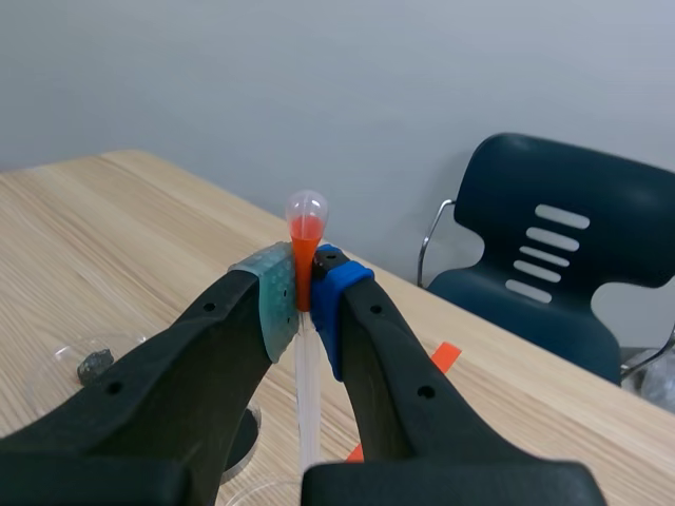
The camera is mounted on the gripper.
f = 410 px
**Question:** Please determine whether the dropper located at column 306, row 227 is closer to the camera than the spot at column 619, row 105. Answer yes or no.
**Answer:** Yes

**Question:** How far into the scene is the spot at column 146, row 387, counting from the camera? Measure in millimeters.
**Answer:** 63 millimeters

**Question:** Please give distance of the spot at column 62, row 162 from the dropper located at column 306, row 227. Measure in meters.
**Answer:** 0.719 meters

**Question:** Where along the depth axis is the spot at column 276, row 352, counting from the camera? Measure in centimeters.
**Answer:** 11.2 centimeters

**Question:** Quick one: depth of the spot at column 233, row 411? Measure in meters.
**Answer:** 0.091 meters

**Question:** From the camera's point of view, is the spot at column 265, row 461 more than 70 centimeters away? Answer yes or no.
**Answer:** No

